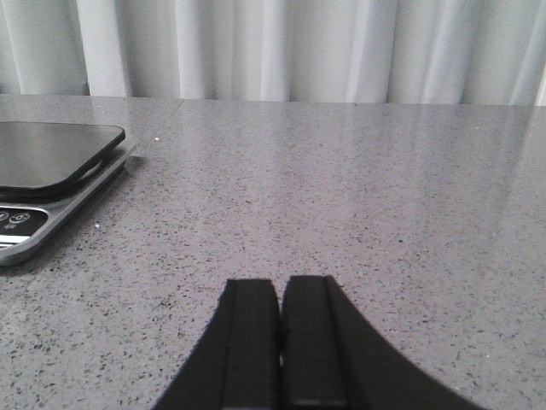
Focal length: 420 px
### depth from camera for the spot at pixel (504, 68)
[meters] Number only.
0.672

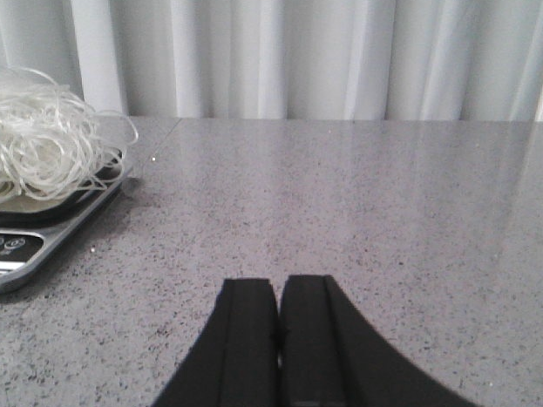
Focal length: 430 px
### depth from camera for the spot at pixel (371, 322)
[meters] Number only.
0.251

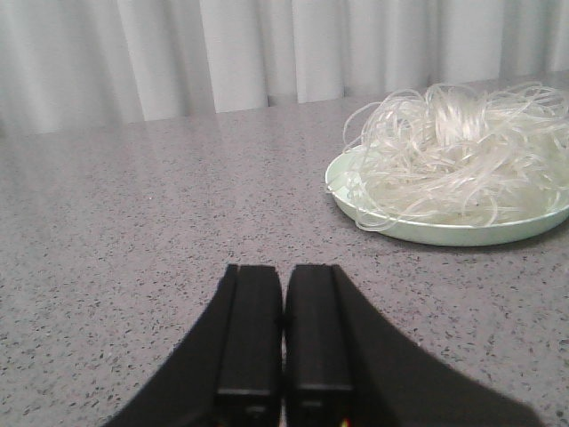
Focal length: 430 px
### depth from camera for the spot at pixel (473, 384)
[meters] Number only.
0.066

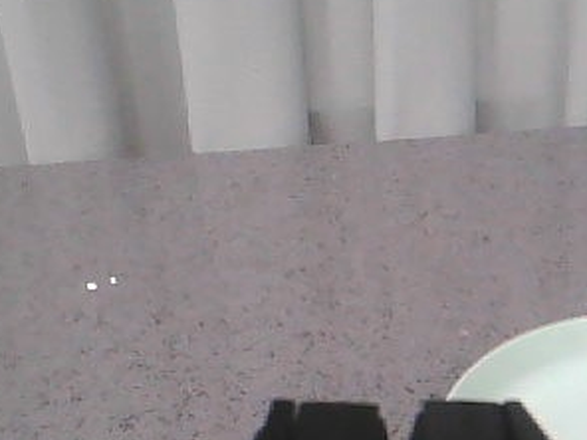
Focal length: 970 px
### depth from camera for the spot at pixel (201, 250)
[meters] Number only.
0.568

